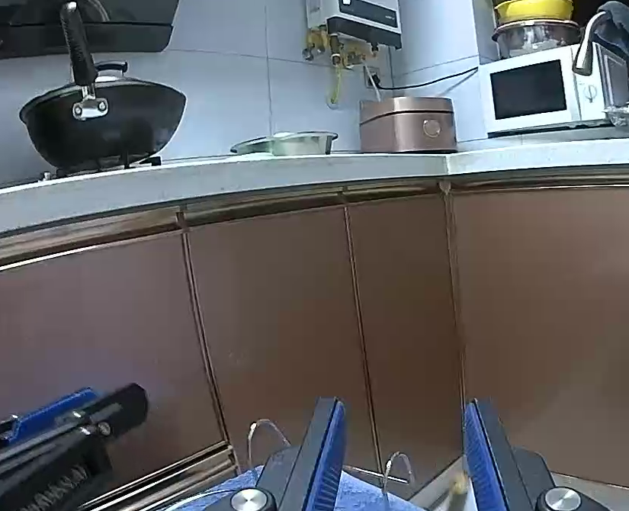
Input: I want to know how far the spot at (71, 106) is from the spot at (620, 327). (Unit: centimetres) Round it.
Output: Straight line: 102 cm.
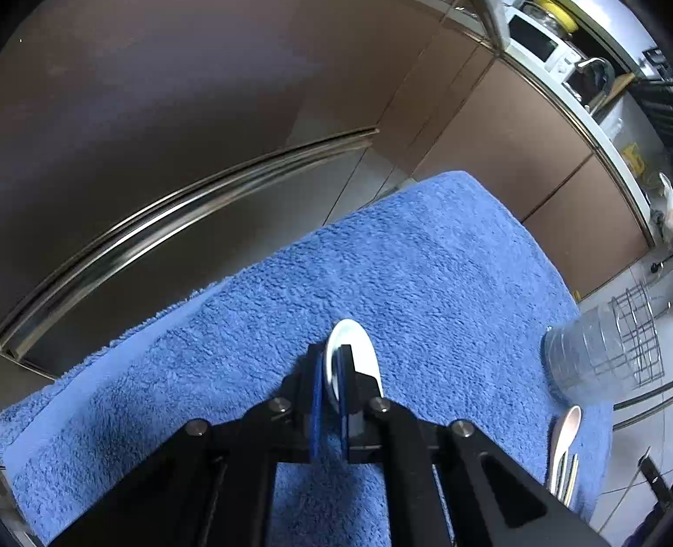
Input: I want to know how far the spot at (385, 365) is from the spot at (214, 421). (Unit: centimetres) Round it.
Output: Straight line: 9 cm.
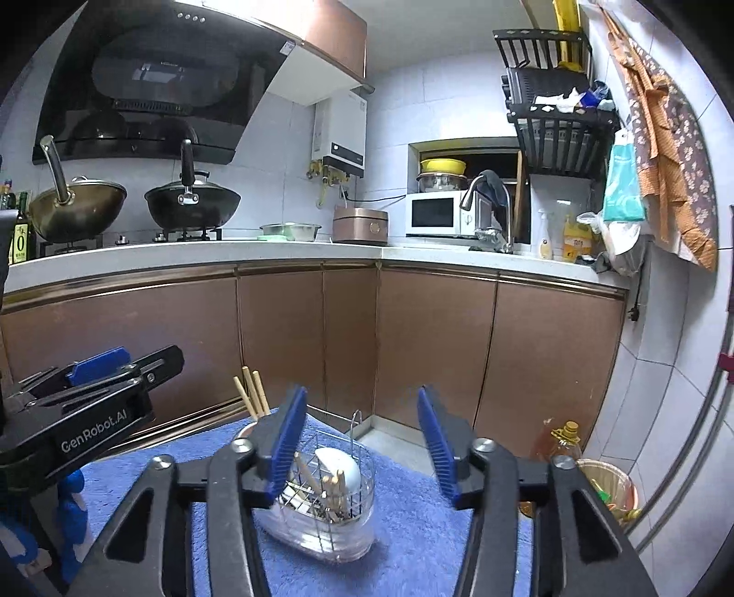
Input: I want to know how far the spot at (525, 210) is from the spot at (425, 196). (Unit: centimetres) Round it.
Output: Straight line: 55 cm.
